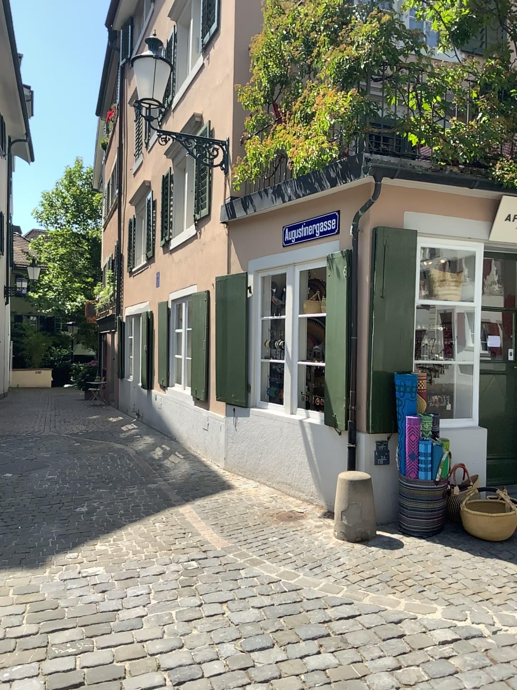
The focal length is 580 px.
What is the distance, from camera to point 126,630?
3109mm

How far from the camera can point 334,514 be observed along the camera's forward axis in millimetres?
4512

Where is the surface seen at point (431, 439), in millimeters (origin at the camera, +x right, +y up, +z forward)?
(1342, -754, 4512)

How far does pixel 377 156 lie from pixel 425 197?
0.53 meters

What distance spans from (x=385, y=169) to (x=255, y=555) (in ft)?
10.6

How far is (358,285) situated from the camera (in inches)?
189

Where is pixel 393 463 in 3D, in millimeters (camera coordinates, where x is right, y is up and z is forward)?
(1127, -1017, 4859)

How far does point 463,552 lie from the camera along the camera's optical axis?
13.5ft

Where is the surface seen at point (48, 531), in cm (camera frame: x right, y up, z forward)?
(-171, -152, 466)

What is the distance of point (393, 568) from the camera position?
3.85 m

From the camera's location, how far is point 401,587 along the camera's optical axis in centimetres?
357

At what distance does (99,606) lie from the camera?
11.0ft

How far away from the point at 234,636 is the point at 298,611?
1.42 ft

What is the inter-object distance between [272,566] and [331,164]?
10.8 ft

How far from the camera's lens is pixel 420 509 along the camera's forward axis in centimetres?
452

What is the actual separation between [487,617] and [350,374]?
210 centimetres

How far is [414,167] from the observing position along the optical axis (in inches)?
187
